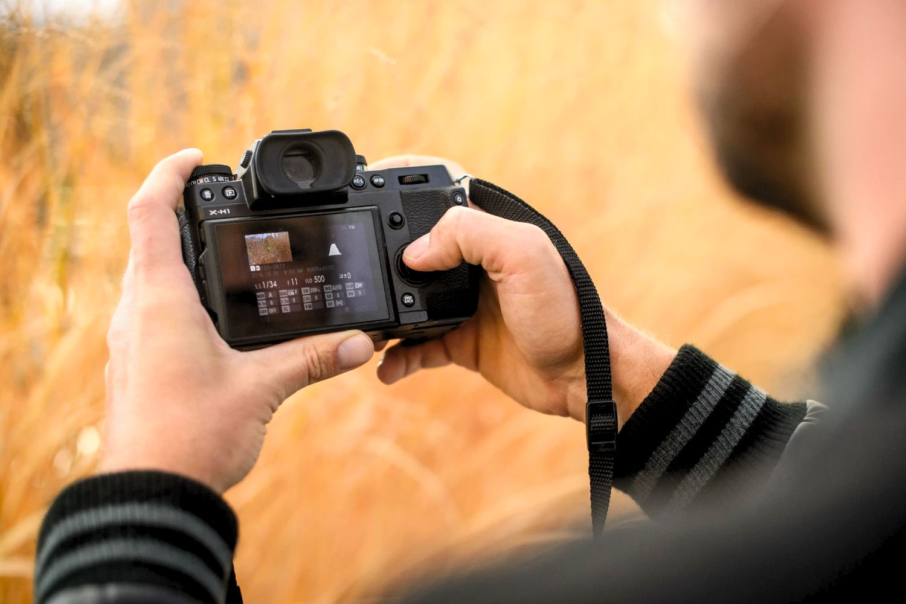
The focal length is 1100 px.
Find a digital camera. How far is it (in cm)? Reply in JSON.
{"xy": [318, 244], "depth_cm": 48.7}
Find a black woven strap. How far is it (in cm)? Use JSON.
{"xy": [592, 344], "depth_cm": 50.1}
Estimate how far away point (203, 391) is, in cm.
42.6
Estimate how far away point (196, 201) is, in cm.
47.1
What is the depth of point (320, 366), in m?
0.47
